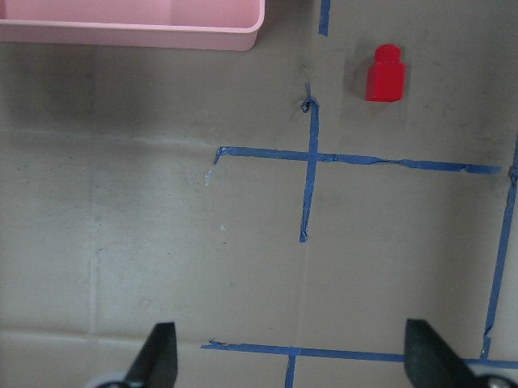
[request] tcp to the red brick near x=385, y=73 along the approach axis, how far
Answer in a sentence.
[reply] The forward offset of the red brick near x=385, y=73 from the gripper's fingertips along the approach axis is 0.251 m.
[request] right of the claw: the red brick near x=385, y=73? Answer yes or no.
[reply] Yes
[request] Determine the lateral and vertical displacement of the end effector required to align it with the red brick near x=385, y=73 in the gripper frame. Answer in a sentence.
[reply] The alignment correction needed for the red brick near x=385, y=73 in the tool frame is 0.118 m right and 0.156 m up.
